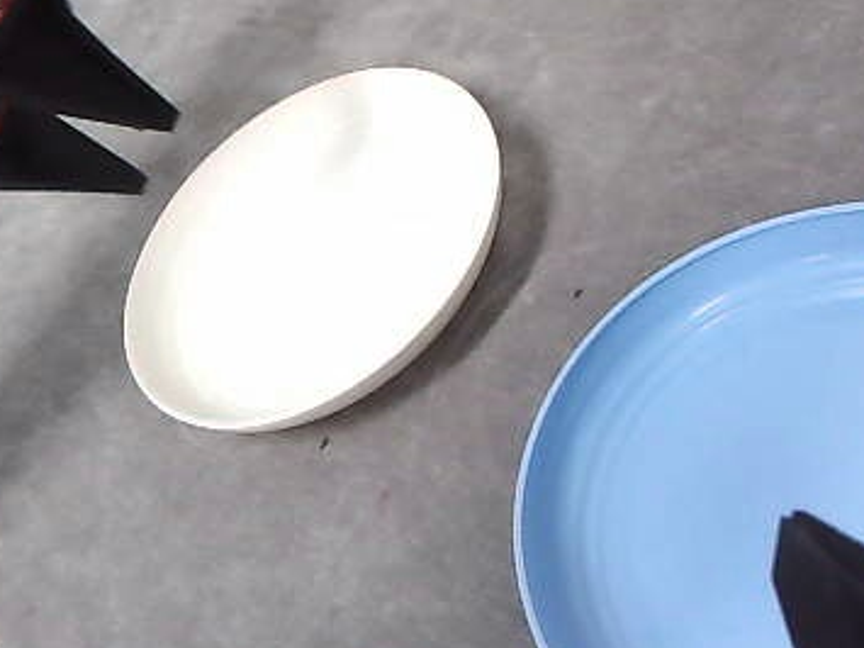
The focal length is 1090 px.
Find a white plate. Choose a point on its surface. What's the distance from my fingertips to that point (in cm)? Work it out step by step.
Where the fingertips would meet: pixel (381, 550), depth ~ 12.3 cm
White plate: pixel (317, 242), depth ~ 52.4 cm
Forward = object depth - fingertip depth = 52.4 - 12.3 = 40.1 cm
Right of the fingertips ~ -2.7 cm
Down from the fingertips ~ -5.1 cm
Total distance = sqrt(forward**2 + right**2 + down**2) = sqrt(40.1**2 + (-2.7)**2 + (-5.1)**2) = 40.5 cm
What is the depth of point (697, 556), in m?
0.342
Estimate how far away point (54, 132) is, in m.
0.495
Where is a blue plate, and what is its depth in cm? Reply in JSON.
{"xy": [838, 483], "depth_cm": 33.3}
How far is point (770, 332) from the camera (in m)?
0.368
